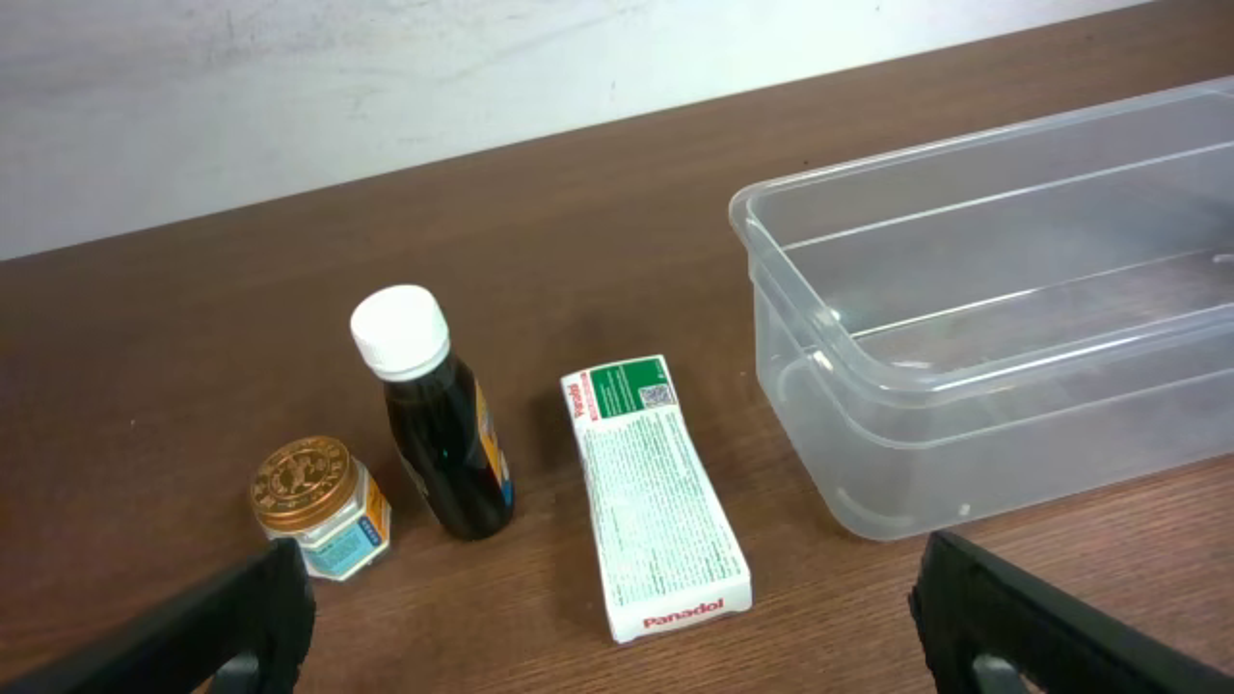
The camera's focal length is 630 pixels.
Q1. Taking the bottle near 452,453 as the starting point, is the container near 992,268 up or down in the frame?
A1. Up.

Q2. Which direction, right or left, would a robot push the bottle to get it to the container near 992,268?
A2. Right.

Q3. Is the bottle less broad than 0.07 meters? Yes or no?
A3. Yes.

